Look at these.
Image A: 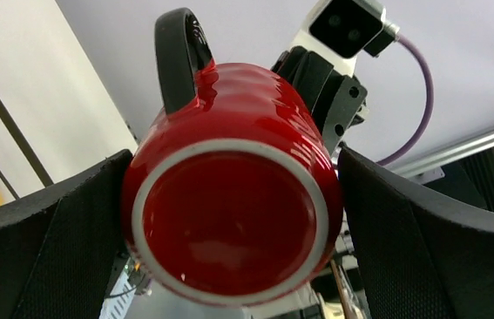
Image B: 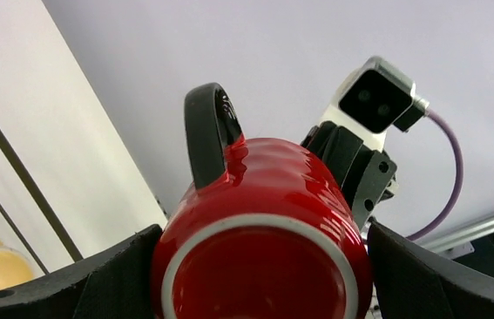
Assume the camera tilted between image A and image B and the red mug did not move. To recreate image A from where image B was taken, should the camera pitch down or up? Down.
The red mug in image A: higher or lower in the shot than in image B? Higher.
